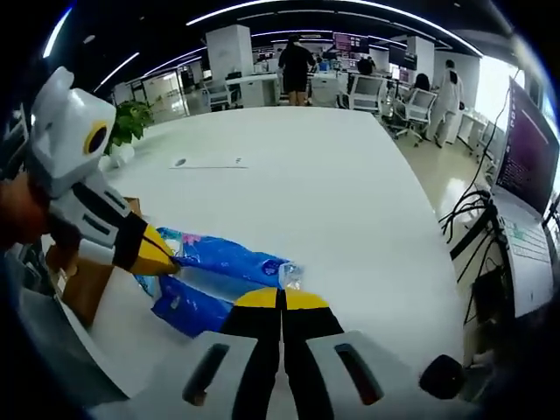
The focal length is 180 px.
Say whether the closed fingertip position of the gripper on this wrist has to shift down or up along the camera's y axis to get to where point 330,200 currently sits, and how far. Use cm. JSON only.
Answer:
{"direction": "up", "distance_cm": 6.7}

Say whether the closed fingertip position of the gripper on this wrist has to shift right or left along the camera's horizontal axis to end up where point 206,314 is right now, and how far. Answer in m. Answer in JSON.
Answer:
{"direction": "left", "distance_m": 0.068}

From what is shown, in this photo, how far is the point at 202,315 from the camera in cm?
11.6

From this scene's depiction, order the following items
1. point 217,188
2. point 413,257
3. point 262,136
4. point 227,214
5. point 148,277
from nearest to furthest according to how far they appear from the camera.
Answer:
point 148,277
point 413,257
point 227,214
point 217,188
point 262,136

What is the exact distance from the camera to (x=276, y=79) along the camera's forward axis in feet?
8.747

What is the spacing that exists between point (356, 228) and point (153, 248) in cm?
29.2

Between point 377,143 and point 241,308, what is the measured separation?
0.618m

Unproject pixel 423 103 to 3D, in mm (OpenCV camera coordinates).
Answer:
(1958, -1412, 1643)

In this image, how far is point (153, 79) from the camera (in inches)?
156.79

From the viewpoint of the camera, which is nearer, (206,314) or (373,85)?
(206,314)

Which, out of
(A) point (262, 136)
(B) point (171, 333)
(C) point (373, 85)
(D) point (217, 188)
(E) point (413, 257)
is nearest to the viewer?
(B) point (171, 333)

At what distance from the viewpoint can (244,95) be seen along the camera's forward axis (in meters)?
2.717

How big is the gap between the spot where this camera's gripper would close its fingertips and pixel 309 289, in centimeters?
12.1

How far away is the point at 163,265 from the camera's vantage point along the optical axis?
0.129m

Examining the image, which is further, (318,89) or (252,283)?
(318,89)

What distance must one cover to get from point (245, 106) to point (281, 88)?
2.341 feet

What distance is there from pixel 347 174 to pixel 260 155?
241 millimetres

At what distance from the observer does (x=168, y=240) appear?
259 mm

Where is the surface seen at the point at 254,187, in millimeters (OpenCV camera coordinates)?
(-57, -41, 395)

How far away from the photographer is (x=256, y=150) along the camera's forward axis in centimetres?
52.3

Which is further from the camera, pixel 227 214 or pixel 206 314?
pixel 227 214

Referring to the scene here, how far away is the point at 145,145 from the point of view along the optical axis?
2.468 feet

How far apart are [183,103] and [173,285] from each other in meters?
5.914

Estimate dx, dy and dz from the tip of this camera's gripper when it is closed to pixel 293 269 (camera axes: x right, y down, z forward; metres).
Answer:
(-0.001, -0.005, 0.013)

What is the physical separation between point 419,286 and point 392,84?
373.4 centimetres

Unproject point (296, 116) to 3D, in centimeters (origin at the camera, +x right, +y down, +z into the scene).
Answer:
(6.7, -39.1, 73.1)

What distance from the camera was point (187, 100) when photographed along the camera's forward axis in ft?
13.997
